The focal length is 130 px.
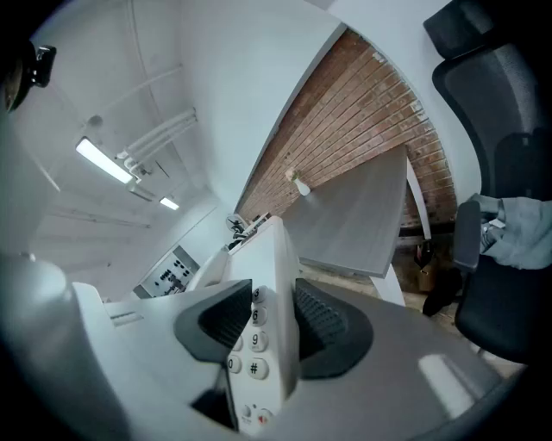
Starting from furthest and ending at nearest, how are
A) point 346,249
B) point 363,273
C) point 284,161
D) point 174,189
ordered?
point 174,189 → point 284,161 → point 346,249 → point 363,273

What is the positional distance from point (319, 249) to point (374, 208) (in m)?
0.27

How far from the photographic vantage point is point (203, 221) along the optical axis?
4762mm

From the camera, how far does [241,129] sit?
4.193ft

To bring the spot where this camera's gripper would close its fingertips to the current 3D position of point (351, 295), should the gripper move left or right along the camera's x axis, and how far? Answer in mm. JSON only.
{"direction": "right", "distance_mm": 52}

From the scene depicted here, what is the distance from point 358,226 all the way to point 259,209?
2.95 m

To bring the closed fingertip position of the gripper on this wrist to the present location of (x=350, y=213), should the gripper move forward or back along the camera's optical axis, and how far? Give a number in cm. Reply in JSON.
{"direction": "forward", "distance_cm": 41.4}

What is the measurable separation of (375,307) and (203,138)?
289.4cm

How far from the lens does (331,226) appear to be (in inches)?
22.29

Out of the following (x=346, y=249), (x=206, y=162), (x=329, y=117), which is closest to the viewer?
(x=346, y=249)

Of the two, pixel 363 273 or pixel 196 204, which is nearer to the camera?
pixel 363 273

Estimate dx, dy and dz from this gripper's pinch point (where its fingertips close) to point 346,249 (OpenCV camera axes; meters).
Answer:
(0.241, 0.048, 0.279)

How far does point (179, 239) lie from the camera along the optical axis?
14.626ft

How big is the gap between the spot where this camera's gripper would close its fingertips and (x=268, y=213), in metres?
2.85

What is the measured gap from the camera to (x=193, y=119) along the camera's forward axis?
1668 mm

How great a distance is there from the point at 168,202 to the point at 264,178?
3.69m

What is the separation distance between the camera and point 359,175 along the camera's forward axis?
744 mm

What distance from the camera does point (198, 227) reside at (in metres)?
4.71

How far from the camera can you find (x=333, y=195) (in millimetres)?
832

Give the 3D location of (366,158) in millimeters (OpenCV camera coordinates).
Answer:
(684, -445, 805)

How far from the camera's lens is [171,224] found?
4.31 m

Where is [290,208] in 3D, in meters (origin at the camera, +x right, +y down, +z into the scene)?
(0.191, -0.125, 1.546)

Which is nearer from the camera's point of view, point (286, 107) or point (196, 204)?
point (286, 107)

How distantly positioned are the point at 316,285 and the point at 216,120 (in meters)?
2.06

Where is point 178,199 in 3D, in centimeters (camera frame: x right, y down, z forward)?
(-337.6, -67.7, 400.1)

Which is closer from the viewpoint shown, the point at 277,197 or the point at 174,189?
the point at 277,197

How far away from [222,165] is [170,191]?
2.30 metres
